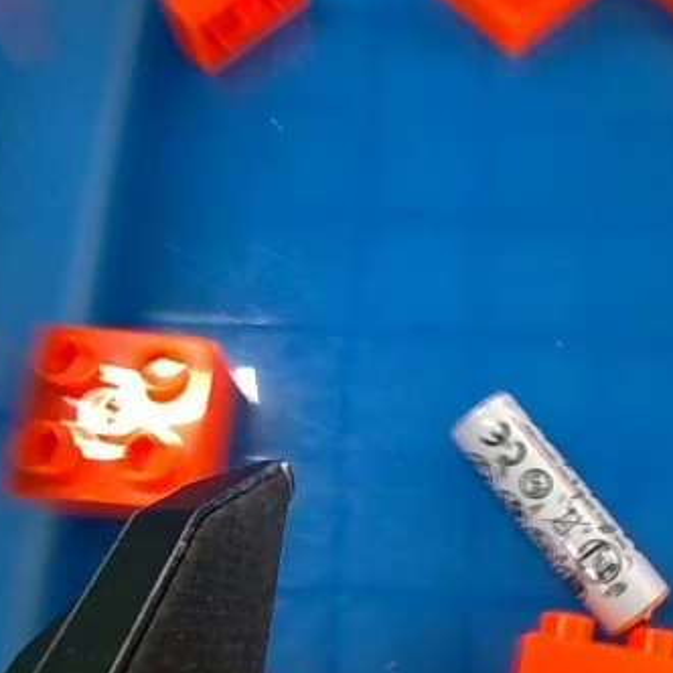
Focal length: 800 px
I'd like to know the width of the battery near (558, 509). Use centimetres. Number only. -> 1.4
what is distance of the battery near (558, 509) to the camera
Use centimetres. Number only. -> 14.7
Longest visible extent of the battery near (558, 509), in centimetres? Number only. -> 5.0
